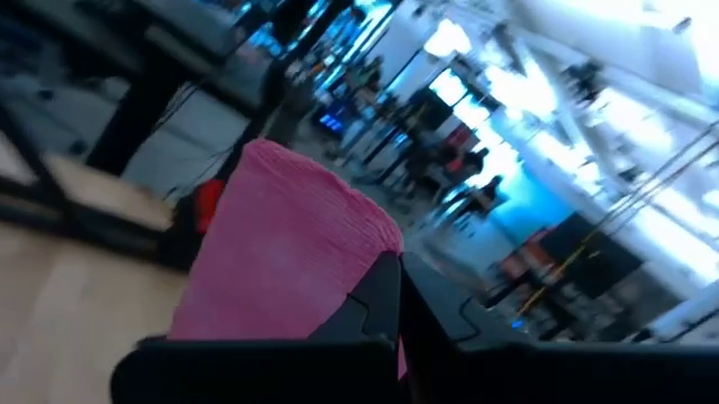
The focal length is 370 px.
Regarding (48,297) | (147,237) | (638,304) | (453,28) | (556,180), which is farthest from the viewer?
(453,28)

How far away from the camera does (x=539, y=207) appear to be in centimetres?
452.3

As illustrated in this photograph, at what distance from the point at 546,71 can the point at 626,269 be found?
281.1 cm

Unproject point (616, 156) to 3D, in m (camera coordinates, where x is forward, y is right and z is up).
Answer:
(3.856, 2.711, 0.503)

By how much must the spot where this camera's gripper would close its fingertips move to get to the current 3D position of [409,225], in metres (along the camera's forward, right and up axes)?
(4.719, 0.614, -0.264)

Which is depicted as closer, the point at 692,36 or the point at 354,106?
the point at 692,36

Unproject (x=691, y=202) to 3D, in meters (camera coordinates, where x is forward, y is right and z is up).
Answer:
(3.212, 2.932, 0.009)

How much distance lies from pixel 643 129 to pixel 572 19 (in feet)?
4.251

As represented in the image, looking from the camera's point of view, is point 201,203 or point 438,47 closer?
point 201,203

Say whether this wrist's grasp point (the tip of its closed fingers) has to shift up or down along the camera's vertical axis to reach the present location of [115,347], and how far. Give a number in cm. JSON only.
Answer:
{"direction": "down", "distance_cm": 17.4}

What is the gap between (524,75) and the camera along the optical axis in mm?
4594

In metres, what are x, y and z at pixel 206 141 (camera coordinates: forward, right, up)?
(2.854, -1.225, 0.485)

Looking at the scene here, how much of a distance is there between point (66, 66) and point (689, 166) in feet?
13.973

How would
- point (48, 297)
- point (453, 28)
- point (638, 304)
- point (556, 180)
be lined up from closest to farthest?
point (48, 297) < point (638, 304) < point (556, 180) < point (453, 28)

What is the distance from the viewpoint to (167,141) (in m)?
2.520

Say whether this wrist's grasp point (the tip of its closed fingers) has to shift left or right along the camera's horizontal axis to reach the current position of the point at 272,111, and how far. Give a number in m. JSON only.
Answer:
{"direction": "left", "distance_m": 0.144}

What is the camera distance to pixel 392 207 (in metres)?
4.896

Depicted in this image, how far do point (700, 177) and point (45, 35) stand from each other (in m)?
4.209

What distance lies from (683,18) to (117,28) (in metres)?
3.389

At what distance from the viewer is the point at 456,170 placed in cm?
488.1

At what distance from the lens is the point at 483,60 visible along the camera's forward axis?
4.815 metres

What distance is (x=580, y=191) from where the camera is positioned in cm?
423.3

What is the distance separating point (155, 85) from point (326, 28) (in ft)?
2.308

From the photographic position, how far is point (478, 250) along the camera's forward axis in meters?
4.791

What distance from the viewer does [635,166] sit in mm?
3645

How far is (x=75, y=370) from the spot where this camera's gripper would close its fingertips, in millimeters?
515

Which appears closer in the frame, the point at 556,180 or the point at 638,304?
the point at 638,304
